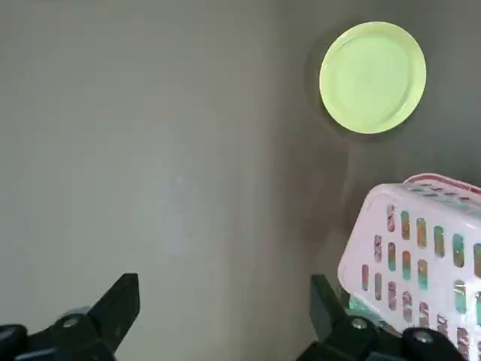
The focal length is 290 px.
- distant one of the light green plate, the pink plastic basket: the light green plate
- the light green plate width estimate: 18.7 centimeters
